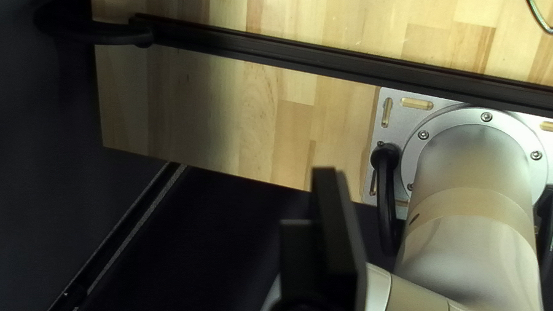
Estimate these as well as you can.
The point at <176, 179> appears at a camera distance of 1108mm.
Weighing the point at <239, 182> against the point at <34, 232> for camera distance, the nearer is the point at <34, 232>.
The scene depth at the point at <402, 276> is 404mm.
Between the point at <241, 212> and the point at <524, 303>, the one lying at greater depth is the point at <241, 212>.
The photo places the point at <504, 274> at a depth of 391mm.
